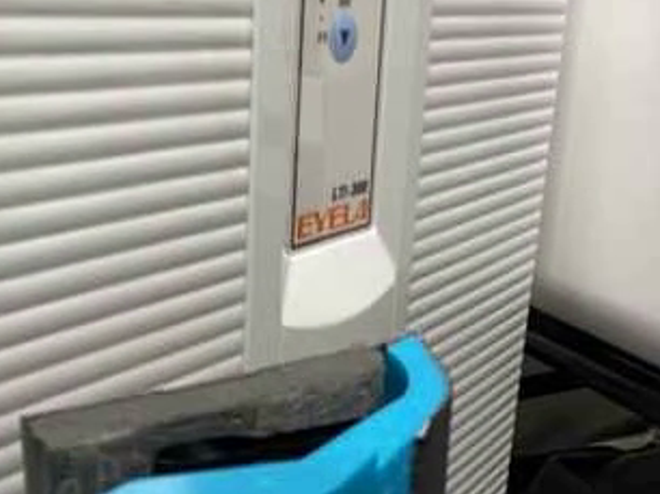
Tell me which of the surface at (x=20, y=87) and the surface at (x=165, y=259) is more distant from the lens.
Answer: The surface at (x=165, y=259).
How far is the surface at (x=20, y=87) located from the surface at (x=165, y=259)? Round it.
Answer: 6 cm.
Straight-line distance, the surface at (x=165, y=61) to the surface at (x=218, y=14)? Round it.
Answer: 2 cm.
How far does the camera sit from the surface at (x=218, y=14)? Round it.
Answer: 22 cm.
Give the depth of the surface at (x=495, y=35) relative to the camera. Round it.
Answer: 34 cm.
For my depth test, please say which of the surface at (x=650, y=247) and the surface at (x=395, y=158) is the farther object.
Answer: The surface at (x=650, y=247).
